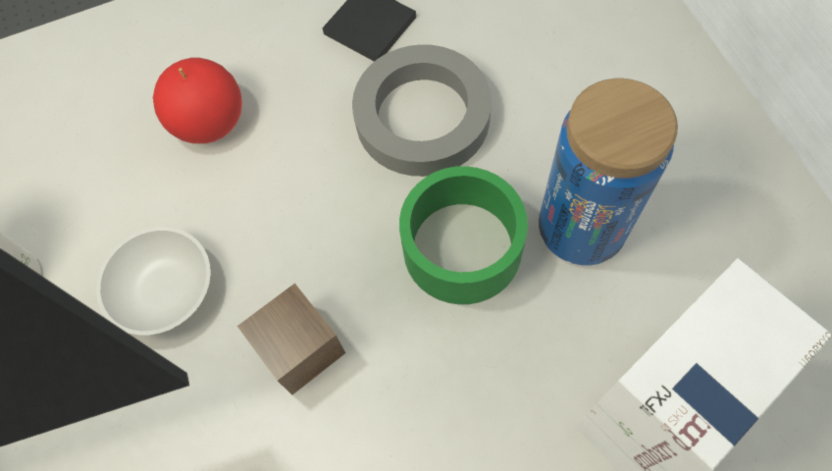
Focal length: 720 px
1. What distance is there between the cube near (291, 339) and the jar near (605, 169) in centimeters? Round it.
23
2. How far would I have to move to get from the surface at (152, 381) to the tile near (369, 26) in a straight line in centimeters? Round it.
38
3. Which one's further back, the cube near (291, 339) or the tile near (369, 26)?
tile
4. Out of the surface at (11, 287) and the jar near (605, 169), which one is the farther away?
jar near (605, 169)
